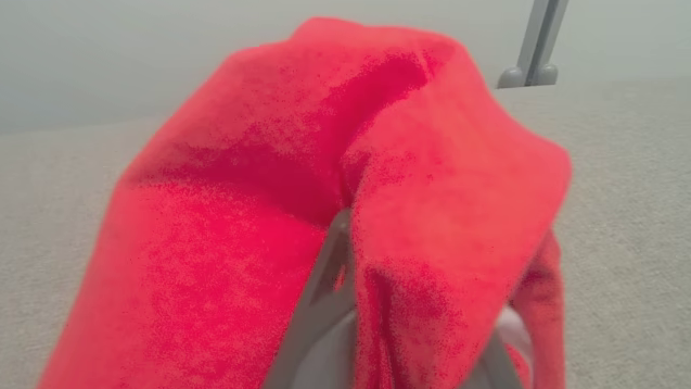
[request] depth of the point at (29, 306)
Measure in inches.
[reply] The camera is separated from the point at (29, 306) by 10.4 inches.
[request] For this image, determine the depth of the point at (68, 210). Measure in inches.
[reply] The point at (68, 210) is at a depth of 12.7 inches.
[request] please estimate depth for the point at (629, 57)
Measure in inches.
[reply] Measured from the camera, the point at (629, 57) is 35.5 inches away.
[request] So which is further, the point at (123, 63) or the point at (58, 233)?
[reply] Out of the point at (123, 63) and the point at (58, 233), the one further from the camera is the point at (123, 63).
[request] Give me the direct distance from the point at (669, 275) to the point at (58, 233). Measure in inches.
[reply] The point at (58, 233) lies at a distance from the point at (669, 275) of about 13.6 inches.
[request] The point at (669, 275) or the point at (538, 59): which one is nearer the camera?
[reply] Comparing how far the point at (669, 275) and the point at (538, 59) are from the camera, the nearer is the point at (669, 275).
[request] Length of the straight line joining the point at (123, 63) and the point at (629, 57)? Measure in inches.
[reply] The point at (123, 63) and the point at (629, 57) sit about 32.1 inches from each other.
